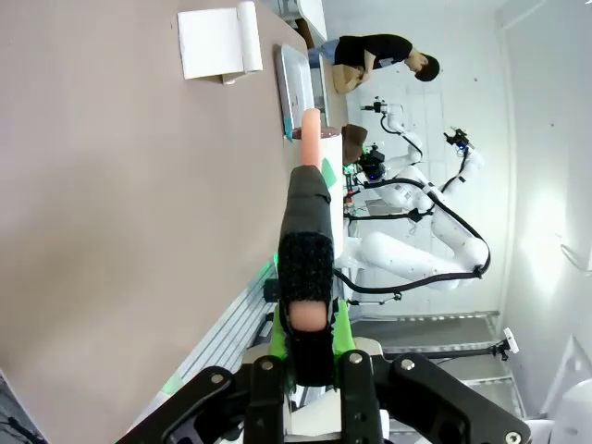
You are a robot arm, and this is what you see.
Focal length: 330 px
Which object, point (518,63) or point (577,217), has more distance to the camera?
Point (518,63)
What's the depth to point (488,228)?
Roughly 12.0 ft
Give me the direct distance from point (488,228) to point (570,191).
Roughly 5.1 ft
Which one is closer up, point (117,402) or point (577,360)?
Point (117,402)
Identify the one closer to the camera: point (248,382) or point (570,191).
Point (248,382)
How long would a straight line from point (117,402) to point (577,217) be?
Roughly 9.9 ft
